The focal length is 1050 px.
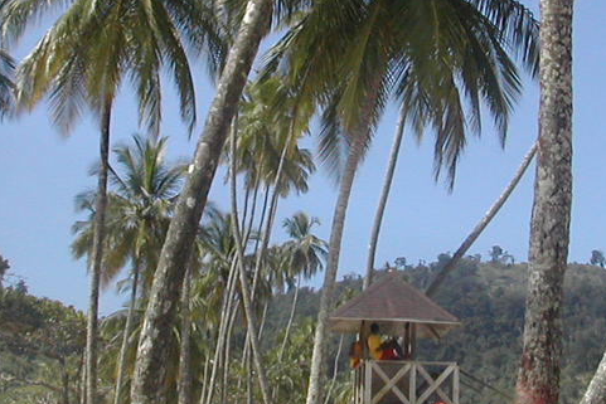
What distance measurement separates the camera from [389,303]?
18890mm

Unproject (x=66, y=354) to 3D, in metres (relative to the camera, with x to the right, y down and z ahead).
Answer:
(-8.15, 5.23, 37.03)

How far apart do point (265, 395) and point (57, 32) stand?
10.6m

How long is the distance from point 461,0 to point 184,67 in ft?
22.1

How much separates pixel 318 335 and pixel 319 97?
188 inches

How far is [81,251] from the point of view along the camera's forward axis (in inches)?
1612

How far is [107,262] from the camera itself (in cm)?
3585

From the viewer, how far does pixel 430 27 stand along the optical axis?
17372mm

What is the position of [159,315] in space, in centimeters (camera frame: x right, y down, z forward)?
(-143, 113, 1069)

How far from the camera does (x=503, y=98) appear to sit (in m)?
19.2

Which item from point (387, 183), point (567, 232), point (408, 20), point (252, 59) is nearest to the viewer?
point (567, 232)

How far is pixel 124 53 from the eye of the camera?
2268cm

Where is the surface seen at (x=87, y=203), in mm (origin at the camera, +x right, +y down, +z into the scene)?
(-8376, 31, 41436)

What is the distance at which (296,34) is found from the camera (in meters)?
19.4

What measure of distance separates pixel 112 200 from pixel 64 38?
15.3 meters

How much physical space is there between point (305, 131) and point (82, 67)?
513cm

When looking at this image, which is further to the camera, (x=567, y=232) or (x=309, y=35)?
(x=309, y=35)

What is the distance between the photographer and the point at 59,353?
36050mm

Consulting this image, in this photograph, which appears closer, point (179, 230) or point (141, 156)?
point (179, 230)

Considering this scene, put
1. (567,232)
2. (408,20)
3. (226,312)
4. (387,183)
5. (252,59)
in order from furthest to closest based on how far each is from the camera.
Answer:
(226,312)
(387,183)
(408,20)
(252,59)
(567,232)

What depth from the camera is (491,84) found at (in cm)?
1906

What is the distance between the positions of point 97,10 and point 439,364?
1029 cm

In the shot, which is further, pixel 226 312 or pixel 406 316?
pixel 226 312
